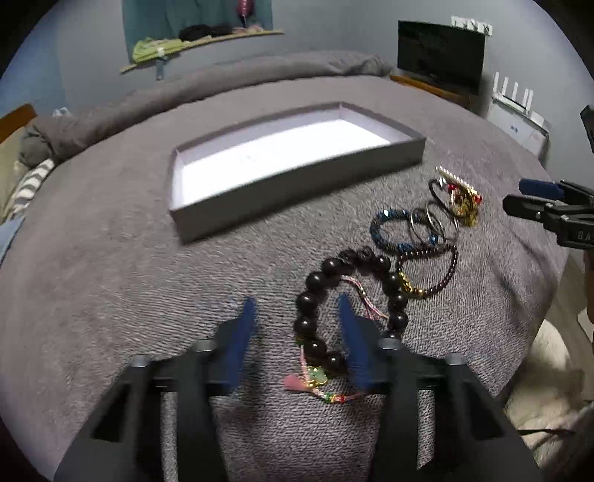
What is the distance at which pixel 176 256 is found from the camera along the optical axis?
17.5 cm

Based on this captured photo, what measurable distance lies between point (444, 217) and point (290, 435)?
22.9 centimetres

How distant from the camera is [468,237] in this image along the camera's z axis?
18.6 centimetres

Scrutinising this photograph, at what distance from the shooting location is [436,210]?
198mm

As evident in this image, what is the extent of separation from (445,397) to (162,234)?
24.2cm

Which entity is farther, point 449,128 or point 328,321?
point 449,128

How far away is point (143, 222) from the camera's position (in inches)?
8.66

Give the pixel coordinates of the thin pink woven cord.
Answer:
(362, 296)

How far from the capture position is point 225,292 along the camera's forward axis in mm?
148

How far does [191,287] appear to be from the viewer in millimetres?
152

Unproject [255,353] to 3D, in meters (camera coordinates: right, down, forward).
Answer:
(-0.026, 0.067, 0.129)

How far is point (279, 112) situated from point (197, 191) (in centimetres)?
18.3

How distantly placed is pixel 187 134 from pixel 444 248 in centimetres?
48.5

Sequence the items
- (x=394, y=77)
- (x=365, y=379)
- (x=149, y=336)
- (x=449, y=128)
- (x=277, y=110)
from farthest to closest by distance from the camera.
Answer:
(x=394, y=77)
(x=277, y=110)
(x=449, y=128)
(x=149, y=336)
(x=365, y=379)

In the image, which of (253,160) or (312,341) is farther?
(253,160)

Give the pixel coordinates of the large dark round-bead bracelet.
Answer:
[306, 303]

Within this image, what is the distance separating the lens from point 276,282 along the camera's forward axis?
0.15m

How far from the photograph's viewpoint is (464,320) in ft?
0.45

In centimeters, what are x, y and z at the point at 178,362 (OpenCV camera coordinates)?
(-4.3, 4.2, 6.6)
